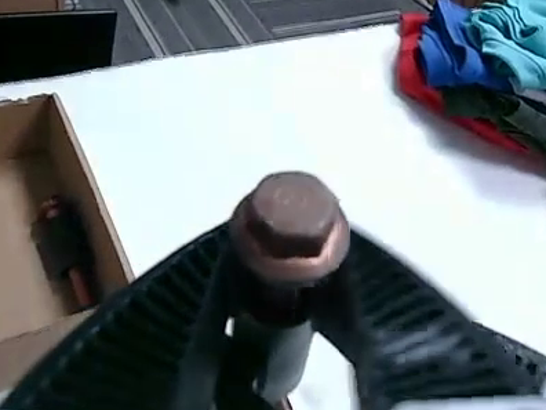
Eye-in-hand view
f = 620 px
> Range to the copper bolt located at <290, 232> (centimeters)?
About 10.7 centimeters
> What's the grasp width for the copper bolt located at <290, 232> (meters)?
About 0.020 meters
